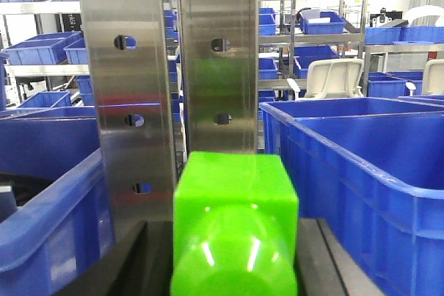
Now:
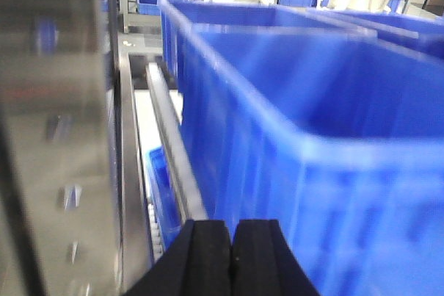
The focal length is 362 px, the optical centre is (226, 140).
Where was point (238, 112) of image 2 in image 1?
[350, 178]
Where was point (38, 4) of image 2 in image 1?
[219, 103]
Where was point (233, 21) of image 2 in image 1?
[328, 114]
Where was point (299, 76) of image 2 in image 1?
[401, 156]
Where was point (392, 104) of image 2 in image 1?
out of view
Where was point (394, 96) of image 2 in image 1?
out of view
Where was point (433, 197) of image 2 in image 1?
out of view
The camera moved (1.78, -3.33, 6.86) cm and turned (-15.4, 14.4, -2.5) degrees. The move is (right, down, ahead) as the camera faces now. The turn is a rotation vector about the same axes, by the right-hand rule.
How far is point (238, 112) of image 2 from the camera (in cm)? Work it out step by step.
Match in image 1: (350, 178)
Lens distortion: small
Without the rotation = (350, 178) rotated by (15.4, -14.4, 2.5) degrees = (255, 83)
Disparity in y = 83 - 112 = -29 px
Pixels from centre = 83 - 140 = -57 px
Depth = (focal length * move down - pixels from centre * move ahead) / disparity = (362 * (-3.33) - (-57) * 6.86) / (-29) = (-1205.46 - (-391.02)) / (-29) = -814.44 / (-29) = 28.1 cm
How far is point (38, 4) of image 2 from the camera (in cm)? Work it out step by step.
Match in image 1: (219, 103)
Lens distortion: small
Without the rotation = (219, 103) rotated by (15.4, -14.4, 2.5) degrees = (125, -7)
Disparity in x = 125 - 38 = 87 px
Pixels from centre = 125 - 226 = -101 px
Depth = (focal length * move right - pixels from centre * move ahead) / disparity = (362 * 1.78 - (-101) * 6.86) / 87 = (644.36 - (-692.86)) / 87 = 1337.22 / 87 = 15.4 cm
